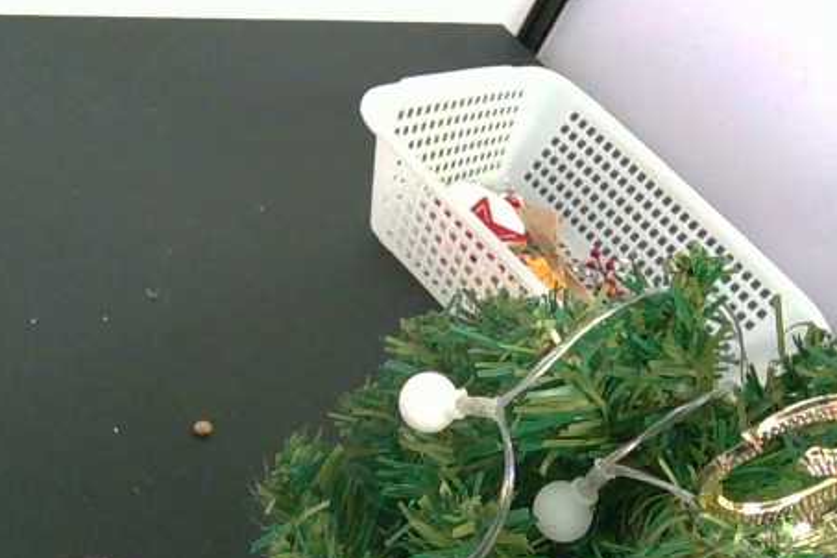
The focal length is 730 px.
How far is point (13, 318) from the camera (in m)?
0.392
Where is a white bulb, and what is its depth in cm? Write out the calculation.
Location: (427, 401)
Opposite edges: (431, 372), (431, 433)
Span in pixels = 433 − 372 = 61 px
True span ≈ 1.5 cm
Depth = focal length × true span ÷ span in pixels = 730 × 1.5 ÷ 61 = 18.0 cm
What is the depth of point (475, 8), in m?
0.894
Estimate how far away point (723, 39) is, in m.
0.847
